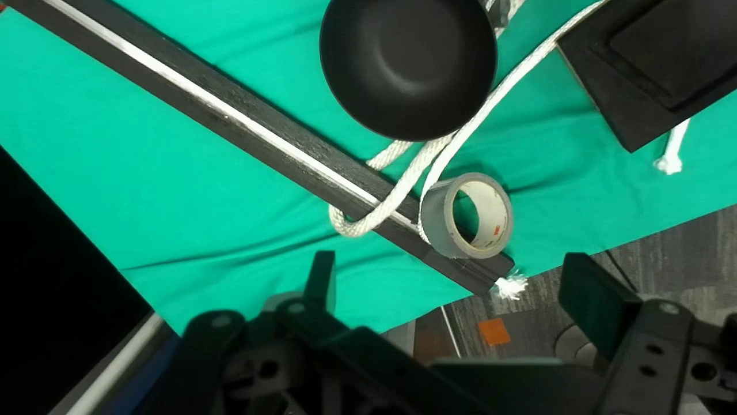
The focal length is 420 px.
Distance of the silver tape at (439, 218) relative to the black bowl at (409, 69), in centimetres? Number only.
Answer: 17.0
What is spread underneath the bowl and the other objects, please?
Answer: A green cloth
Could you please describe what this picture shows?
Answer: A robot gripper's view of a green cloth surface holding a black bowl, a roll of grey tape, white rope, a long black beam and a dark rectangular object.
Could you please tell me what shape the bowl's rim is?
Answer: The bowl's rim is round.
What is the Euclidean distance between the point at (175, 189) and the long black beam at (253, 124), in centimetres? Number only.
Answer: 16.7
